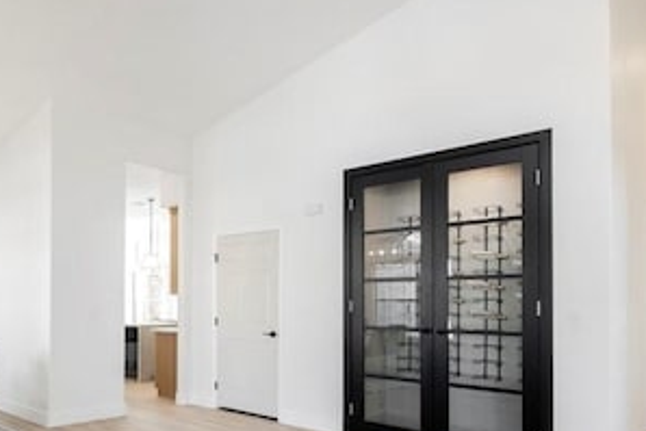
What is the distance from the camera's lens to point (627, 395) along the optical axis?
197 inches

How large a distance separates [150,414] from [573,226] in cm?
440

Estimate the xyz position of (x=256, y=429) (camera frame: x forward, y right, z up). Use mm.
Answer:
(5725, -656, -2151)

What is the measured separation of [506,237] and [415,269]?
2.56ft

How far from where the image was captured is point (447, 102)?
557cm

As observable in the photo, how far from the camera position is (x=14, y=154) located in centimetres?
623

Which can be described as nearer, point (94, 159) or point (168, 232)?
point (94, 159)

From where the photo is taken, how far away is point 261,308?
6.57 meters

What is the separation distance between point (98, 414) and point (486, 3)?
204 inches

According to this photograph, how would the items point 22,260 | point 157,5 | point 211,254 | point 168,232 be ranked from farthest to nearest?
point 168,232 > point 211,254 > point 22,260 > point 157,5

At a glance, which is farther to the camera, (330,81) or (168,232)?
(168,232)

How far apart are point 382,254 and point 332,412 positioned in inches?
63.2

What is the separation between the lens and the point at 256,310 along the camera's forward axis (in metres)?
6.61

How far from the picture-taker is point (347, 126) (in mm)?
6130

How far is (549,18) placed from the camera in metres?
5.21

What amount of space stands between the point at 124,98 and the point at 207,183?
1498mm

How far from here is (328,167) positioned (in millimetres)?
6201

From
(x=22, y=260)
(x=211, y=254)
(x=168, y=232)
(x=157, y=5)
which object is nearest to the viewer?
(x=157, y=5)

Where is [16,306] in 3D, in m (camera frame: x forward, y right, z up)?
(5.95, -3.39, -0.99)

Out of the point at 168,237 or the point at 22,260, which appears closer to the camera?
the point at 22,260

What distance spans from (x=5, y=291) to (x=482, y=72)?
5.25 metres

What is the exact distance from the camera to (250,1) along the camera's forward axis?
5.28 metres

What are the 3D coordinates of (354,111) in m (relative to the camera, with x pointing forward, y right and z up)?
(6.11, 0.23, 0.96)
